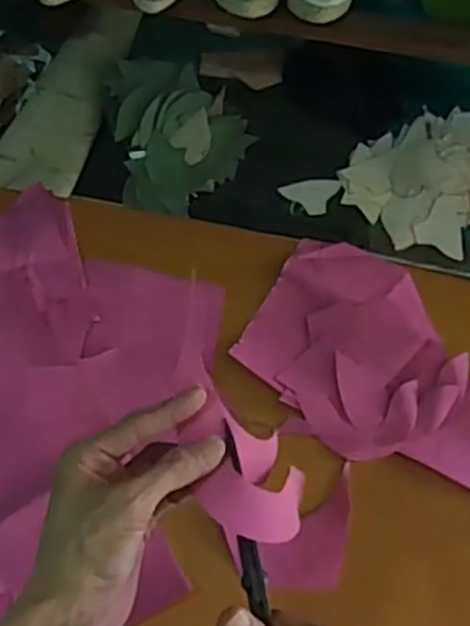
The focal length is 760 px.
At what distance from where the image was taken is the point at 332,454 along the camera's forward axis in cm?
77.2

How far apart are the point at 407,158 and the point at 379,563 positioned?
0.543 meters

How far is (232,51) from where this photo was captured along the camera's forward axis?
3.894 ft

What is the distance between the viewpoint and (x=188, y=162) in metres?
1.026

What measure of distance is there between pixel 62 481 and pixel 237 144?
0.709 metres

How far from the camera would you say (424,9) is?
1.218 m

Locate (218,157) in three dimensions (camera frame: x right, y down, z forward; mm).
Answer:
(-23, -215, 1041)

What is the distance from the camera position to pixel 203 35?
46.18 inches

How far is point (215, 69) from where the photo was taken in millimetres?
1159

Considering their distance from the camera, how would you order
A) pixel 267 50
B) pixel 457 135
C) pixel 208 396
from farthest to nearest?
pixel 267 50, pixel 457 135, pixel 208 396

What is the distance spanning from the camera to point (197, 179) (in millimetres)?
1025

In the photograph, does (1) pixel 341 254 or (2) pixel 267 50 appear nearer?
(1) pixel 341 254

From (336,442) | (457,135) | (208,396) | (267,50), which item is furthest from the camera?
(267,50)

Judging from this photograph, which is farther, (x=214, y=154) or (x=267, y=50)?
(x=267, y=50)

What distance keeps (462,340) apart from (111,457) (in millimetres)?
527

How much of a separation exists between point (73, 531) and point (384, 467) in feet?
1.384

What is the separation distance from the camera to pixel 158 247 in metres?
0.887

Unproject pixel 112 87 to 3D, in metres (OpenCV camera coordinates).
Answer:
(-0.167, -0.306, 1.011)

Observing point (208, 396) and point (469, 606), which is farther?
point (469, 606)

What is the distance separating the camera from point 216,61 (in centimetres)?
116.4

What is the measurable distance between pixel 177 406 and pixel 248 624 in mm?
130

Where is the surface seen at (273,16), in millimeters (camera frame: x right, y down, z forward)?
(45, -340, 854)

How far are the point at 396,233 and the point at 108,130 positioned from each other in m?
0.416
